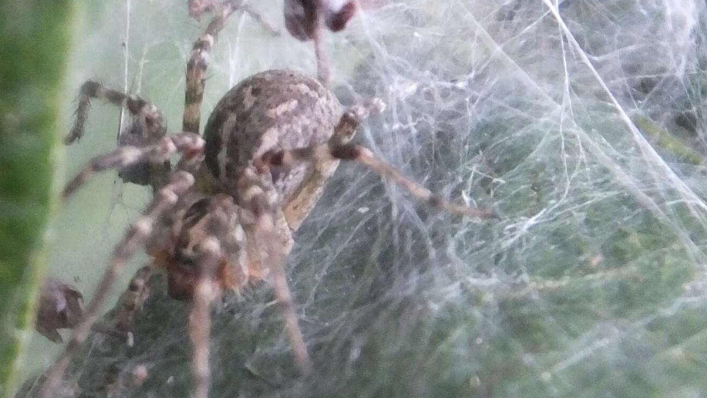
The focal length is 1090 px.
(1) Identify the one closer to the camera: the point at (1, 3) or the point at (266, 13).
Solution: The point at (1, 3).
(2) What's the camera's distance to the point at (615, 87) in inches?
Solution: 1.6 inches.
(3) What's the depth of the spider at pixel (226, 194) in this frame in inches?
Solution: 1.6 inches.
(4) Guess how far the point at (428, 71) is from the lens. Give it in inches.
Solution: 1.7 inches.
